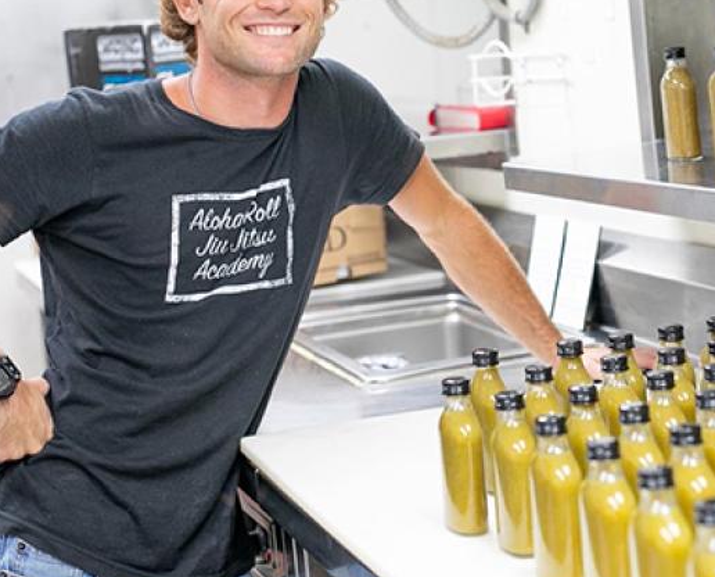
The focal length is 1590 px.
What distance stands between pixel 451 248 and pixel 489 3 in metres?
1.07

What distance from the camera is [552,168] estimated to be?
2637 millimetres

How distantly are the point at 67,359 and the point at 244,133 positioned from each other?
49 centimetres

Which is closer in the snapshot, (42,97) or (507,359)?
(507,359)

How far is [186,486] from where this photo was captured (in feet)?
8.85

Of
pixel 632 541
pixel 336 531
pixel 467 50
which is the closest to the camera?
pixel 632 541

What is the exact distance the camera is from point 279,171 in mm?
2712

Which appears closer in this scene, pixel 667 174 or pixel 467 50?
pixel 667 174

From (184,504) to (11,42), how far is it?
298cm

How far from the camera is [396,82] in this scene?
211 inches

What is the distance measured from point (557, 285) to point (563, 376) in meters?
1.35

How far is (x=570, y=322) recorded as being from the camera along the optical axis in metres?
3.66

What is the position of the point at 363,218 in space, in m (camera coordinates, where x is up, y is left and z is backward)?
(0.20, -0.02, -4.59)

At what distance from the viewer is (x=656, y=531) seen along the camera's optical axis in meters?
1.74

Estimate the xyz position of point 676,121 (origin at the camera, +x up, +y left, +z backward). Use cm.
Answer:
(28, -53, -261)

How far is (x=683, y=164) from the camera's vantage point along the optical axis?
8.41 ft

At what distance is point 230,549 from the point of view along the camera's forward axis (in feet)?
9.03

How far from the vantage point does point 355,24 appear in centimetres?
531

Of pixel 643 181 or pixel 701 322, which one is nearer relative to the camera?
pixel 643 181

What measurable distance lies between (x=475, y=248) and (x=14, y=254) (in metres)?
2.68

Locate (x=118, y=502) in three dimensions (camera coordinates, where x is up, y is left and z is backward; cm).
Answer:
(-35, 40, -266)

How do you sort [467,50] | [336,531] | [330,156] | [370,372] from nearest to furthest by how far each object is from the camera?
[336,531]
[330,156]
[370,372]
[467,50]

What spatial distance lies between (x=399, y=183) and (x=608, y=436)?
1.05 metres
